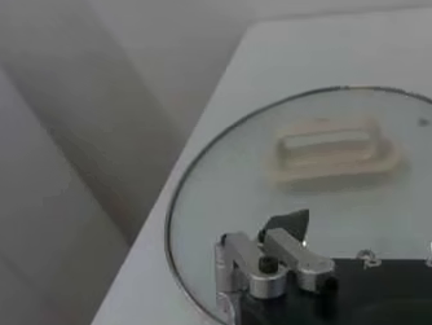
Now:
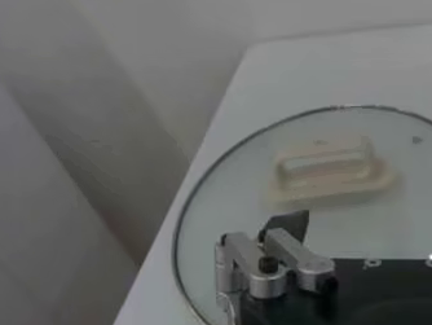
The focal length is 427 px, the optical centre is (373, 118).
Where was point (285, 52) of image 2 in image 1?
[287, 31]
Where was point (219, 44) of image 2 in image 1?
[219, 22]
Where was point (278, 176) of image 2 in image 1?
[279, 155]
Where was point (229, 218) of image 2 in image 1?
[226, 197]
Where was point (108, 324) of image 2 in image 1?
[100, 306]
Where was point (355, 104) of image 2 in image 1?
[359, 84]
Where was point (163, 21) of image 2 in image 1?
out of view
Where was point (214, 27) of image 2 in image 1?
[214, 4]
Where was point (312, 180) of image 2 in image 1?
[314, 159]
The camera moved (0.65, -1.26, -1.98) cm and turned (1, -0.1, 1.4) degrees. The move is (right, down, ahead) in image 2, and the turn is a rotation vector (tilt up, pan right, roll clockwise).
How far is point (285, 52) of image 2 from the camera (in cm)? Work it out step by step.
Match in image 1: (287, 31)
Lens distortion: small
Without the rotation = (287, 31) rotated by (-1, 0.1, -1.4) degrees = (286, 41)
Disparity in y = 41 - 52 = -11 px
Pixels from centre = 41 - 118 = -77 px
Depth = (focal length * move down - pixels from centre * move ahead) / disparity = (427 * (-1.26) - (-77) * (-1.98)) / (-11) = (-538.02 - 152.46) / (-11) = -690.48 / (-11) = 62.8 cm
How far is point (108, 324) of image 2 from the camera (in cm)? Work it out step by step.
Match in image 1: (100, 306)
Lens distortion: small
Without the rotation = (100, 306) rotated by (-1, 0.1, -1.4) degrees = (104, 321)
Disparity in x = 104 - 108 = -4 px, too small to triangulate
Estimated depth ~ 69.3 cm
